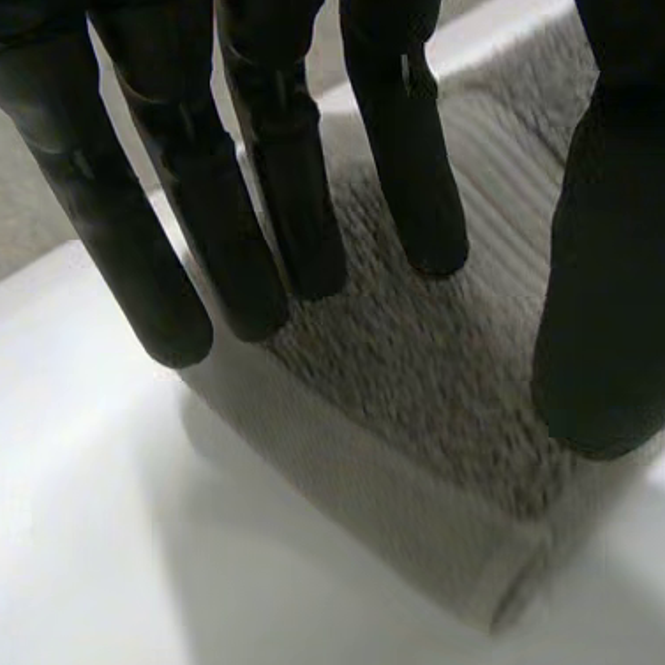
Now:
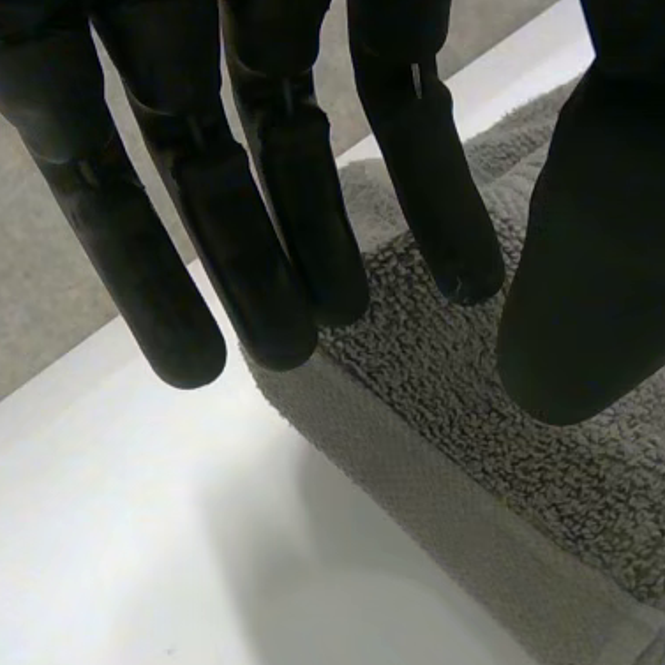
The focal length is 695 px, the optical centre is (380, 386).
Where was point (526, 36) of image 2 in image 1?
[482, 14]
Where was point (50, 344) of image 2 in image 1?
out of view
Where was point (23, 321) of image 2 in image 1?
out of view
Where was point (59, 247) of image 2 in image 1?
out of view
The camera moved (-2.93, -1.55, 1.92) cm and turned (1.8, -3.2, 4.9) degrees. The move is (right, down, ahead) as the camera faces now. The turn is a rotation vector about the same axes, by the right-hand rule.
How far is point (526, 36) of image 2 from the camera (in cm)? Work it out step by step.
Same point in image 1: (482, 14)
Lens distortion: small
With the camera's turn undone = (482, 14) rotated by (-1.8, 3.2, -4.9) degrees = (489, 30)
Parallax in x = 489 - 526 = -37 px
Pixels from centre = 489 - 380 = 109 px
Depth = (focal length * move right - pixels from centre * move ahead) / parallax = (695 * (-2.93) - 109 * 1.92) / (-37) = (-2036.35 - 209.28) / (-37) = -2245.63 / (-37) = 60.7 cm
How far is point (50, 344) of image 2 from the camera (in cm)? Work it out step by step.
Same point in image 1: out of view, so can't triangulate
Depth by eye: about 57.3 cm
